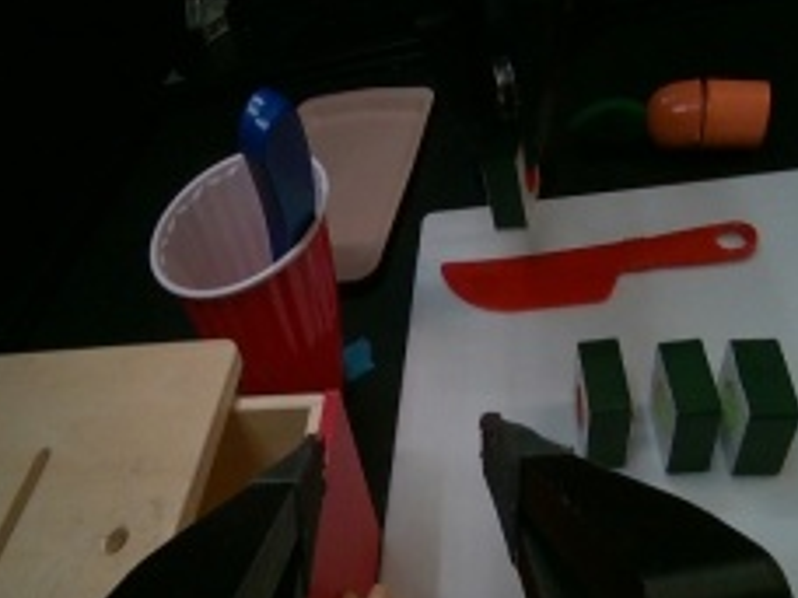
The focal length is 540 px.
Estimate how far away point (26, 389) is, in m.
0.242
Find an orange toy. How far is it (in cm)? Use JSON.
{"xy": [705, 106], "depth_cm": 35.9}
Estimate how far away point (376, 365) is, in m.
0.341
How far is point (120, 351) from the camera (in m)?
0.241
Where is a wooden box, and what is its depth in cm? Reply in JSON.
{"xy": [85, 491], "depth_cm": 20.1}
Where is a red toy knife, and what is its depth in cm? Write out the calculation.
Pixel: (593, 264)
Endpoints: (452, 293), (756, 247)
Size in pixels = √((756 - 452)² + (293 - 247)²) = 307 px
True size ≈ 17.9 cm
Depth = focal length · true size / size in pixels = 540 · 17.9 / 307 = 31.5 cm
